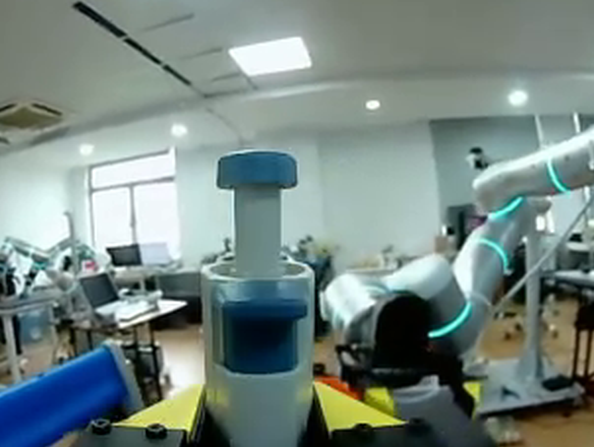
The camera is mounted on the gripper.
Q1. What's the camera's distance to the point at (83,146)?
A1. 495.4 cm

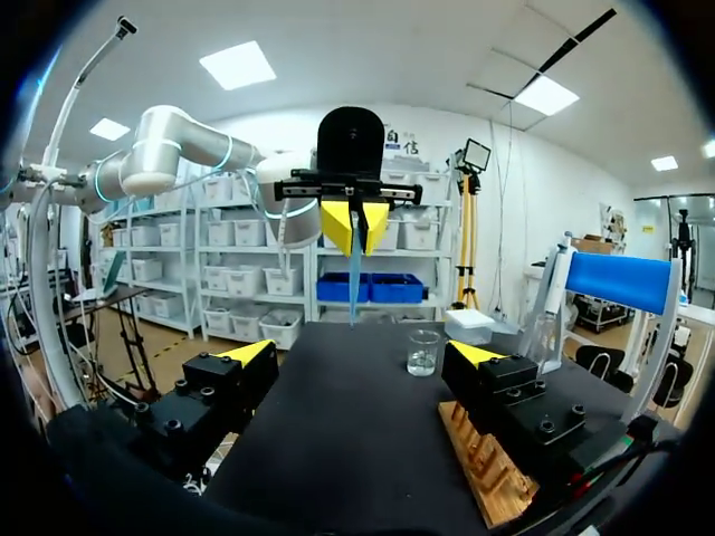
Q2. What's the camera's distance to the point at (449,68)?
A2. 150.4 cm

